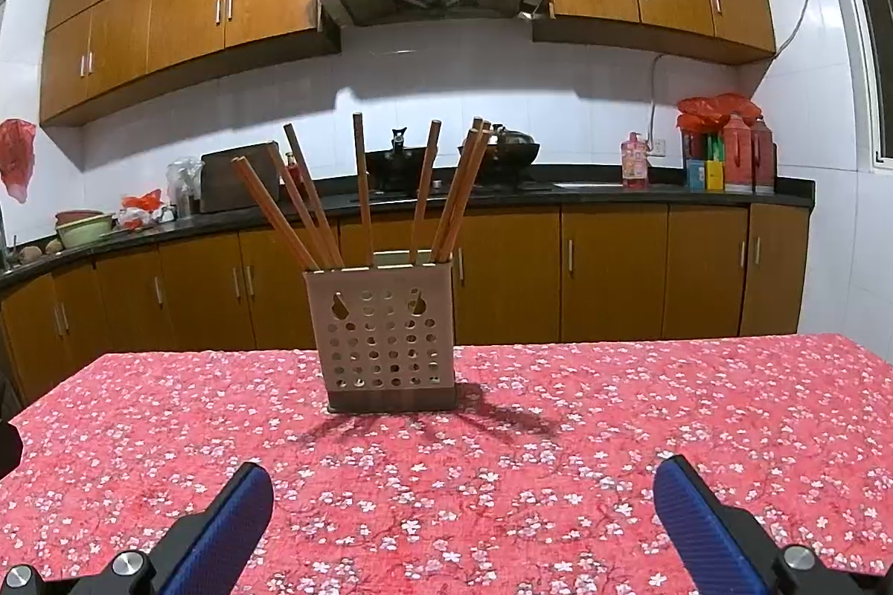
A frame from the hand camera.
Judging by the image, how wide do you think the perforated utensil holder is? 0.128 metres
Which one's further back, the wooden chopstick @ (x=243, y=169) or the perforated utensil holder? The perforated utensil holder
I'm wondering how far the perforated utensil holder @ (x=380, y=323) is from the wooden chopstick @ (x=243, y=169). 0.180 metres
